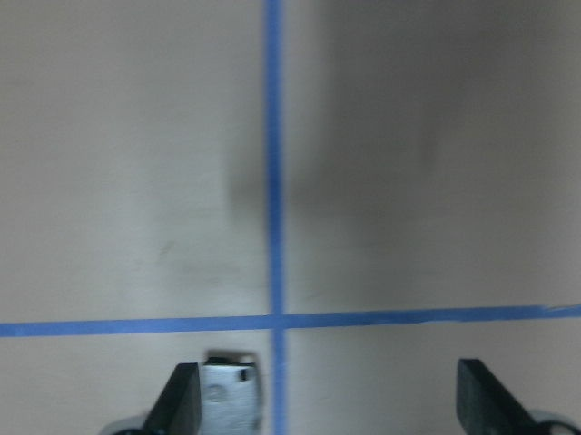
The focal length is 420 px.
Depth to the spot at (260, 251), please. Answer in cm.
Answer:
~27.6 cm
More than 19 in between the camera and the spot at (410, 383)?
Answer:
no
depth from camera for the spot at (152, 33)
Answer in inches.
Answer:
~9.7 in
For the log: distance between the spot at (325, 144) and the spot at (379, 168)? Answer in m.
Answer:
~0.038 m
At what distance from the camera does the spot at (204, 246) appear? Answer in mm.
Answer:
~275 mm
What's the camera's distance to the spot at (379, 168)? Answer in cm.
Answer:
~26.6 cm
